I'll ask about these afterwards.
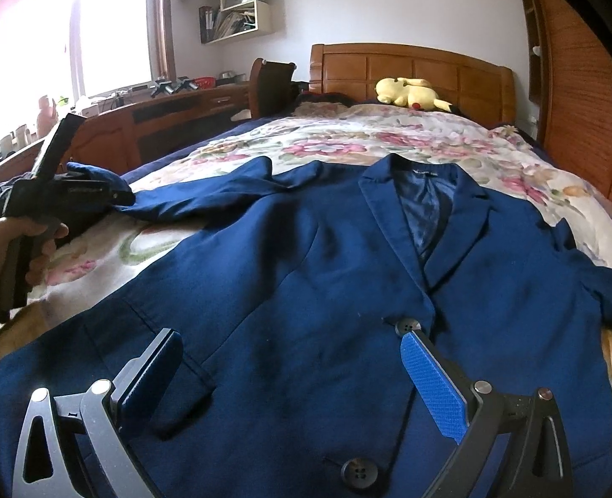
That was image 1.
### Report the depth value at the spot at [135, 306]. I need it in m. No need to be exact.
0.17 meters

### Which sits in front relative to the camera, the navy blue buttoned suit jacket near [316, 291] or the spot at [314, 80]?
the navy blue buttoned suit jacket near [316, 291]

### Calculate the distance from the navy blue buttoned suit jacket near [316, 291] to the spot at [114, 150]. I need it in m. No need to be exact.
1.21 meters

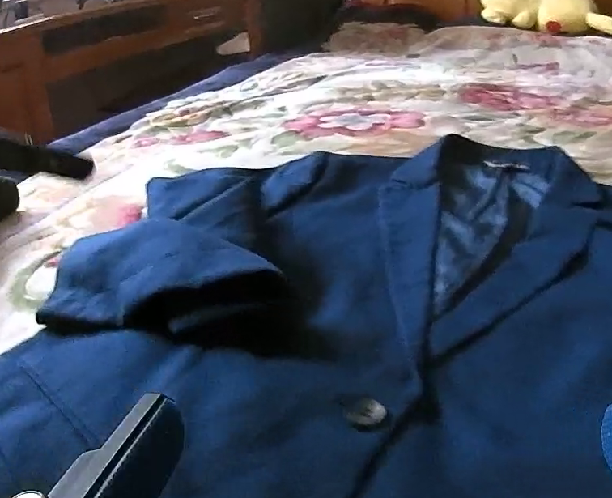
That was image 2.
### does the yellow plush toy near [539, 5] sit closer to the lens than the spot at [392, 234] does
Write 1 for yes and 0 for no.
0

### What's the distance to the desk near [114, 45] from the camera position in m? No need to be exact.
1.39 meters

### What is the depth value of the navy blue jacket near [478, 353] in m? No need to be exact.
0.26 meters

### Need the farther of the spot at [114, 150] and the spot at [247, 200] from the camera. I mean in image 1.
the spot at [114, 150]

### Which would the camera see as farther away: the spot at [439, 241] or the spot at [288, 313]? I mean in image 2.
the spot at [439, 241]

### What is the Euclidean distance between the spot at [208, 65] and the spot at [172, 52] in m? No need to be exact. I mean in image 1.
0.41 meters

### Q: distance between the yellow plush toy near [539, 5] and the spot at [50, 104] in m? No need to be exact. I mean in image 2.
1.50 meters

